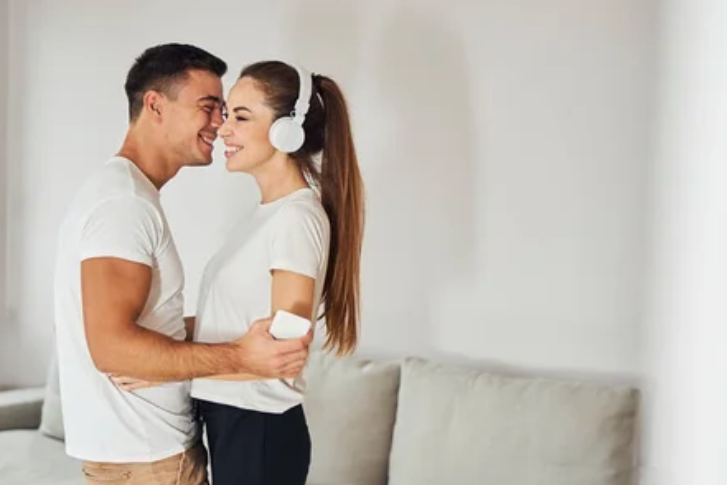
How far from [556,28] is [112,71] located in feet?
5.68

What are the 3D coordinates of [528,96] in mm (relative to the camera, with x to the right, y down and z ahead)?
(440, -389, 3009)

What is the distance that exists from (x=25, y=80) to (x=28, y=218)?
1.72 ft

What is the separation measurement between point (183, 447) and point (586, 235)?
1.49 meters

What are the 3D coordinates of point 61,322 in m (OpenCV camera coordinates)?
(-0.46, 0.12, 1.73)

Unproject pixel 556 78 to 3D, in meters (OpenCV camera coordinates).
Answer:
(0.51, -0.43, 2.95)

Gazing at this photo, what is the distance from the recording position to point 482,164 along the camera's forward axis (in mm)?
3109

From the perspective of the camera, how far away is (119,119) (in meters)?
3.97

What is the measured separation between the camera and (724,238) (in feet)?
1.29

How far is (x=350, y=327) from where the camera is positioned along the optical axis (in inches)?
76.3

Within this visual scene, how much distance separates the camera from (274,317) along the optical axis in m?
1.67

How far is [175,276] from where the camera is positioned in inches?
69.1

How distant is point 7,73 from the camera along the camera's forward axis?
4328 millimetres

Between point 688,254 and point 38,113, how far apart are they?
13.4 ft

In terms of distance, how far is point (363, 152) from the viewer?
3.36m

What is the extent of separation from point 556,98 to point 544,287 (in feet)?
1.64

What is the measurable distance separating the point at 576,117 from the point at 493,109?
0.26m

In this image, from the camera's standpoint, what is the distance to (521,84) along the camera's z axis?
3020 millimetres

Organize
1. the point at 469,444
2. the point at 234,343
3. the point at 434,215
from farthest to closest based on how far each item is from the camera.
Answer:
the point at 434,215 > the point at 469,444 > the point at 234,343

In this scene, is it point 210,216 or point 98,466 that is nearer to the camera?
point 98,466

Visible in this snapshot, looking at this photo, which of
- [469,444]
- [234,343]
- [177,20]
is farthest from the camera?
[177,20]

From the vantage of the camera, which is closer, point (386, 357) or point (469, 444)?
point (469, 444)
